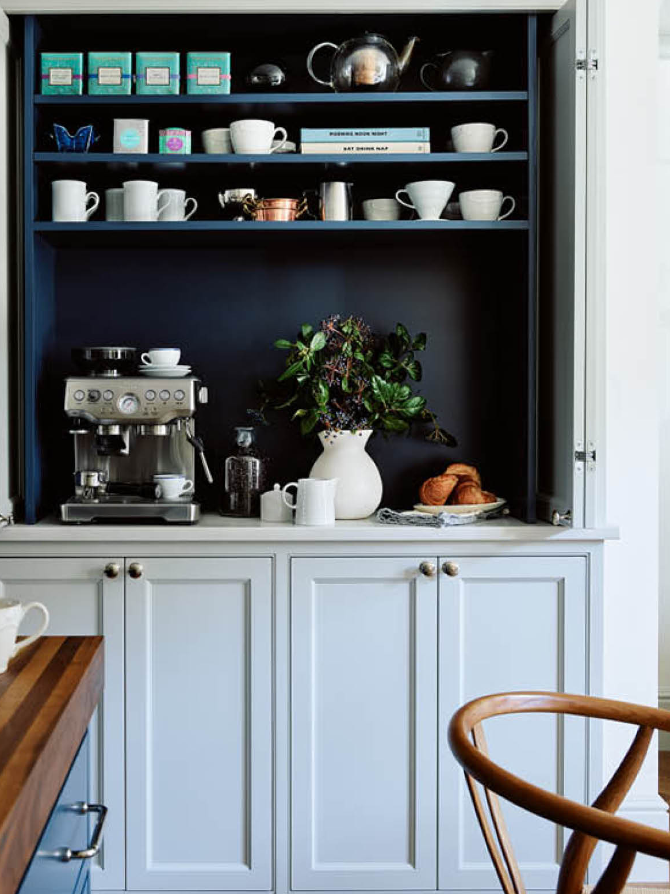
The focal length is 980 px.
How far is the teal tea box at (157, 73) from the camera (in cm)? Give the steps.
Opposite edges: (134, 73), (180, 73)
Actual size ≈ 11.7 cm
Size in the image = 180 - 134 = 46 px
Depth = focal length × actual size / size in the image = 980 × 11.7 / 46 = 249.3 cm
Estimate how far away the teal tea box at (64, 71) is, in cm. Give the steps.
Opposite edges: (39, 74), (83, 74)
Actual size ≈ 11.1 cm
Size in the image = 83 - 39 = 44 px
Depth = focal length × actual size / size in the image = 980 × 11.1 / 44 = 247.2 cm
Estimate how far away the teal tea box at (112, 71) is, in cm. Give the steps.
Opposite edges: (87, 73), (132, 73)
Actual size ≈ 11.6 cm
Size in the image = 132 - 87 = 45 px
Depth = focal length × actual size / size in the image = 980 × 11.6 / 45 = 252.6 cm
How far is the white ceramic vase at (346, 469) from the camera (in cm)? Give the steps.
Opposite edges: (346, 430), (346, 520)
Actual size ≈ 23.9 cm
Size in the image = 520 - 430 = 90 px
Depth = focal length × actual size / size in the image = 980 × 23.9 / 90 = 260.2 cm
